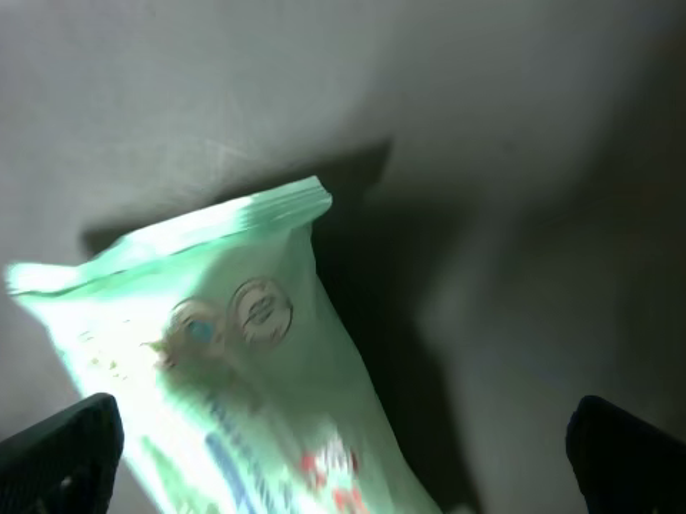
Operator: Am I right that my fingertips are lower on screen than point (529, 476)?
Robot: No.
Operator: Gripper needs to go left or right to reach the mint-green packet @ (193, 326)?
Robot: In this image, the mint-green packet @ (193, 326) sits on the gripper's left.
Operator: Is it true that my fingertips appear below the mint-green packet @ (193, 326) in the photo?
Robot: Yes.
